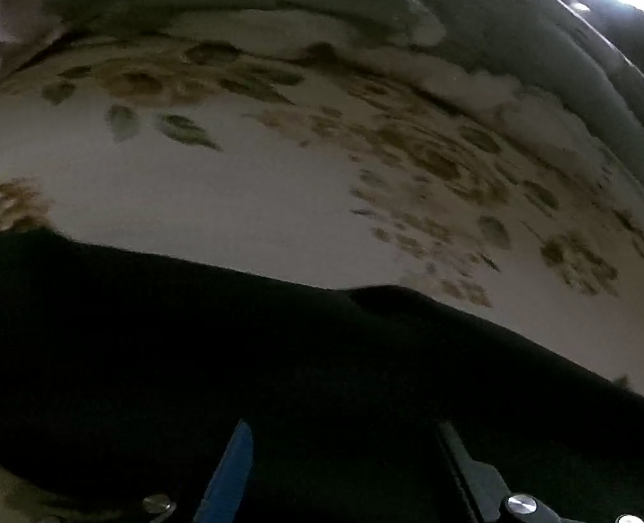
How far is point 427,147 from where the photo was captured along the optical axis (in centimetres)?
45.3

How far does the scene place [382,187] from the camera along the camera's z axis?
371 mm

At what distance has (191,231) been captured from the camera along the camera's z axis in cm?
27.4

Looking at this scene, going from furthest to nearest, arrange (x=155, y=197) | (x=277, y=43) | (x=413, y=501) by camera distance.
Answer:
1. (x=277, y=43)
2. (x=155, y=197)
3. (x=413, y=501)

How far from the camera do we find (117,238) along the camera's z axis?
25.2cm

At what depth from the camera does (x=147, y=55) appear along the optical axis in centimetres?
44.7

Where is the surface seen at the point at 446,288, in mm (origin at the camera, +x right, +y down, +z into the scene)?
(100, 20, 305)

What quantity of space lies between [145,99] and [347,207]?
0.254 meters

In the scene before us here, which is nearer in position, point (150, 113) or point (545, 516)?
point (545, 516)

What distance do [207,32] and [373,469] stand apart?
0.574 metres

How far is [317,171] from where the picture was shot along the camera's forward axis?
1.180ft

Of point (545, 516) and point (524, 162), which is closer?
point (545, 516)

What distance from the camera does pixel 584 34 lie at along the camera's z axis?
1.755ft

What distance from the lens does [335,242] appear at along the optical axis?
306 millimetres

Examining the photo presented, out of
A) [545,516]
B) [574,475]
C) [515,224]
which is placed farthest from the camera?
[515,224]

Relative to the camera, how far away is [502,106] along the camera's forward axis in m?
0.539

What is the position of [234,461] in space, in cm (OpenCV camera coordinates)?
(-2.4, 5.1, 9.2)

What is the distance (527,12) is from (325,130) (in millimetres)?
463

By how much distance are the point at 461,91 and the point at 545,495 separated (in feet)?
1.804

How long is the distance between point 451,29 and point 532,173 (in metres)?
0.261

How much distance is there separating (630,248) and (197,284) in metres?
0.642

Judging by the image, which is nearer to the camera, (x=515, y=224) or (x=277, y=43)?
(x=515, y=224)

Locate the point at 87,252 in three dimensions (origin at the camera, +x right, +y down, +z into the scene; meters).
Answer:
(-0.130, -0.010, 0.193)
